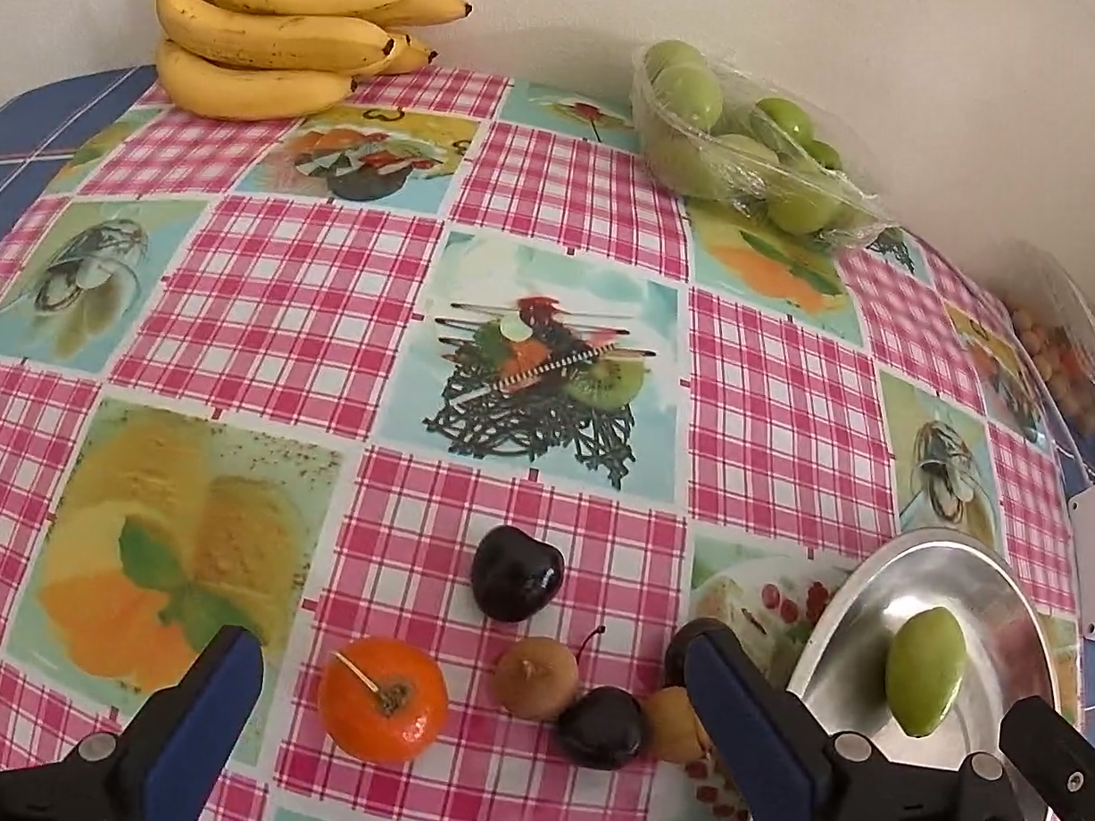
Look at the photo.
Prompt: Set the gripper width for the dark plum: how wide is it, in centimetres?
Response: Approximately 2.8 centimetres.

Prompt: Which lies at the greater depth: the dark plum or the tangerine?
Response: the dark plum

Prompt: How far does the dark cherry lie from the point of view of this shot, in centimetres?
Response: Close to 14.6 centimetres.

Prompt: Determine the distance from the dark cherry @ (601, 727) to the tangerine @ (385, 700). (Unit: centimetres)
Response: 6.4 centimetres

